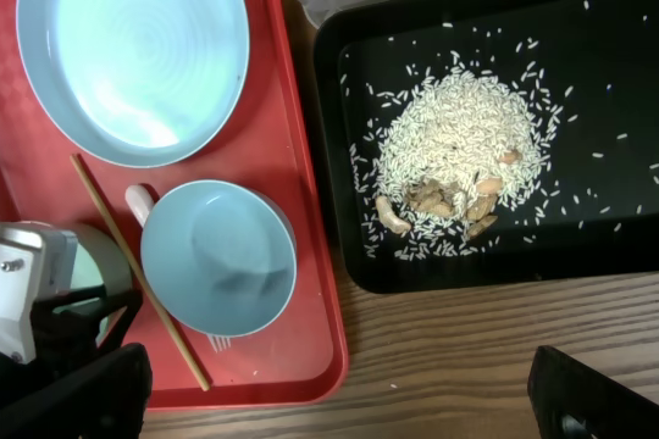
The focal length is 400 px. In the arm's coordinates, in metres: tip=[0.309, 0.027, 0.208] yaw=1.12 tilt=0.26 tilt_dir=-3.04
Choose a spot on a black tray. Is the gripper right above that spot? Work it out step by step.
Black tray: pixel (636, 73)
Where the gripper would land: (378, 207)
Offset right in the image ≈ 0.165 m
Offset up in the image ≈ 0.093 m
Image right, in the arm's axes = (cos(yaw), sin(yaw)) = (cos(1.12), sin(1.12)) = (0.436, 0.900)
Image up, in the arm's axes = (-sin(yaw), cos(yaw)) = (-0.900, 0.436)
Move = offset right × image right + offset up × image up = 0.165 × (0.436, 0.900) + 0.093 × (-0.900, 0.436) = (-0.012, 0.189) m
Goal = tip + move = (0.309, 0.027) + (-0.012, 0.189) = (0.297, 0.216) m
Length of the move = √((-0.012)² + 0.189²) = 0.189 m
Lined up (within 0.02 m)? 0.189 ≥ 0.02, so no
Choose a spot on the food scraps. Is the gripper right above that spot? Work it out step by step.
Food scraps: pixel (459, 154)
Where the gripper would land: (378, 207)
Offset right in the image ≈ 0.056 m
Offset up in the image ≈ 0.040 m
Image right, in the arm's axes = (cos(yaw), sin(yaw)) = (cos(1.12), sin(1.12)) = (0.436, 0.900)
Image up, in the arm's axes = (-sin(yaw), cos(yaw)) = (-0.900, 0.436)
Move = offset right × image right + offset up × image up = 0.056 × (0.436, 0.900) + 0.040 × (-0.900, 0.436) = (-0.012, 0.068) m
Goal = tip + move = (0.309, 0.027) + (-0.012, 0.068) = (0.297, 0.095) m
Length of the move = √((-0.012)² + 0.068²) = 0.069 m
Lined up (within 0.02 m)? 0.069 ≥ 0.02, so no
